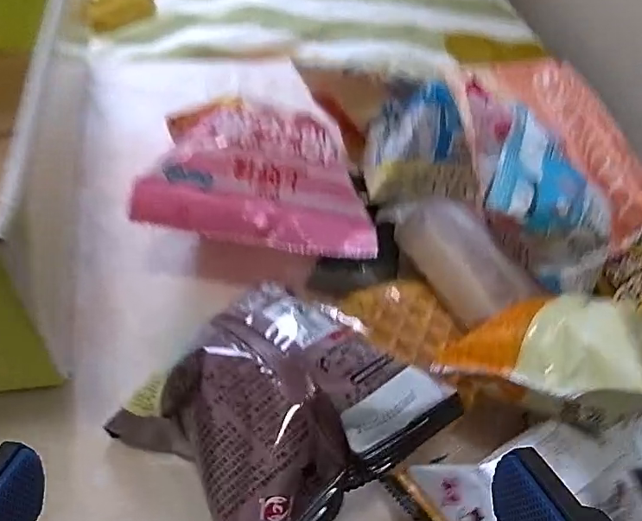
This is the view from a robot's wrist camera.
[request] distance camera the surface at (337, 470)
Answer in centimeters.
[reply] 17.6
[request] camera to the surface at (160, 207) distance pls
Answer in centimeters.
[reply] 23.7
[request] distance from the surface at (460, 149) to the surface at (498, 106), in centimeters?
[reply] 7.1
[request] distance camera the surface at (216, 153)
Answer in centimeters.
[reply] 24.9
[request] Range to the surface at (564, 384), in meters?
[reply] 0.192
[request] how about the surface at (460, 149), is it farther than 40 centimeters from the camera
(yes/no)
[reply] No
